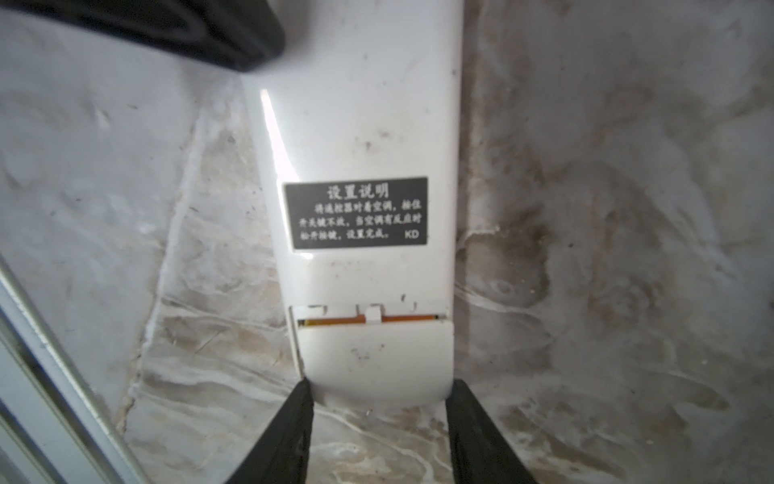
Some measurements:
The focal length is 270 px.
Prompt: Nearer to the end effector: the single white battery cover at (377, 352) or the face-down white plastic remote at (364, 125)?
Response: The answer is the single white battery cover.

